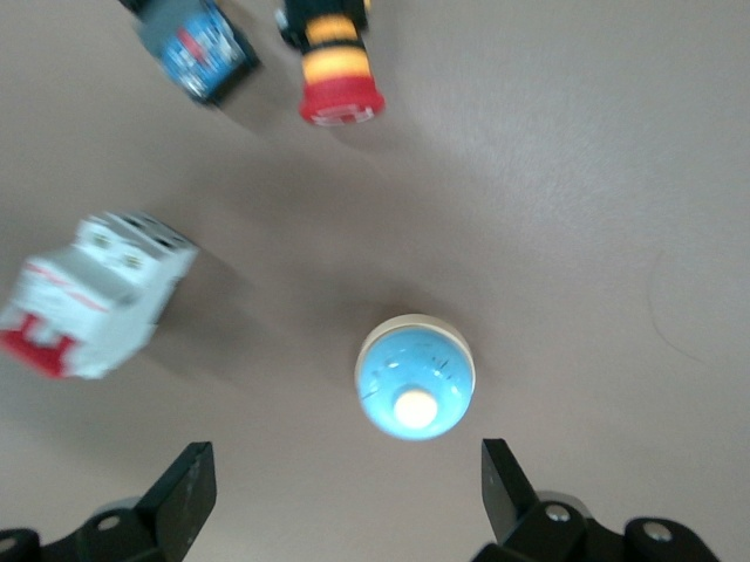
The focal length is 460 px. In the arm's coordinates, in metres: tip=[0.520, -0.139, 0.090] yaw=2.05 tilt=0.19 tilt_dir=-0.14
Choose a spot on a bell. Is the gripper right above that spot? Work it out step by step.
Bell: at (415, 376)
Going straight down, the gripper lands at: (367, 371)
Gap right in the image ≈ 0.023 m
Gap up in the image ≈ 0.001 m
Image right, in the arm's axes = (cos(yaw), sin(yaw)) = (cos(2.05), sin(2.05)) = (-0.461, 0.887)
Image up, in the arm's axes = (-sin(yaw), cos(yaw)) = (-0.887, -0.461)
Move = gap right × image right + gap up × image up = 0.023 × (-0.461, 0.887) + 0.001 × (-0.887, -0.461) = (-0.011, 0.020) m
Target = tip + move = (0.520, -0.139) + (-0.011, 0.020) = (0.509, -0.119) m
Distance to move = √((-0.011)² + 0.020²) = 0.023 m
Lined up (within 0.02 m)? 0.023 ≥ 0.02, so no
